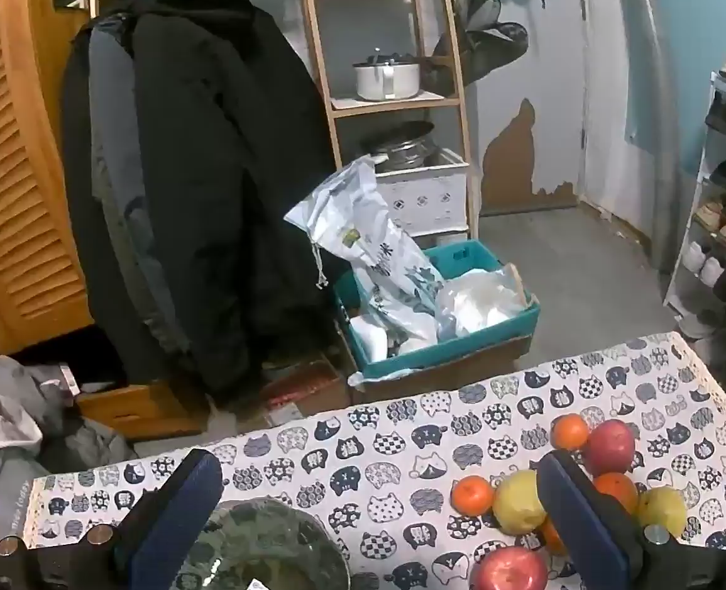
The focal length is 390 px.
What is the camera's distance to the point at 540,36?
1313mm

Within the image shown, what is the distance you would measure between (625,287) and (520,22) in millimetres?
1213

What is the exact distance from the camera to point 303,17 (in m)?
0.847

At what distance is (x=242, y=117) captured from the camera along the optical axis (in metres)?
0.570

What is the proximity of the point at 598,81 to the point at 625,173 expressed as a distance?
18.46 inches

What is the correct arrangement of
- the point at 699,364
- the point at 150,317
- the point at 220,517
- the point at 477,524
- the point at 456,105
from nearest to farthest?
the point at 477,524, the point at 220,517, the point at 699,364, the point at 150,317, the point at 456,105

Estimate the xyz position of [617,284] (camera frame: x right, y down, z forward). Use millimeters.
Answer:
(983, -68, 1267)

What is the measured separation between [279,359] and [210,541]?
589mm

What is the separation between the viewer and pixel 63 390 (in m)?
0.761

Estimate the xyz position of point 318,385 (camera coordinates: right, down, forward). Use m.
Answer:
(-0.102, 0.204, 0.858)

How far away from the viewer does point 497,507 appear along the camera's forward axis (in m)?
0.346

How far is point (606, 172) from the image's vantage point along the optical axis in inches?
62.33

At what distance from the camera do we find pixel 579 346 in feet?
3.450

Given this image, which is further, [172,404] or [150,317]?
[172,404]

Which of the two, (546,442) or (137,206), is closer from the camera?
(546,442)

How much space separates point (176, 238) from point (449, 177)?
1.866ft

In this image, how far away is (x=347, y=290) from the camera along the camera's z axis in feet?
2.530

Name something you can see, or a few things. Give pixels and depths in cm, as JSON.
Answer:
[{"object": "cat-print tablecloth", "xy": [380, 458], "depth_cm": 44.7}]
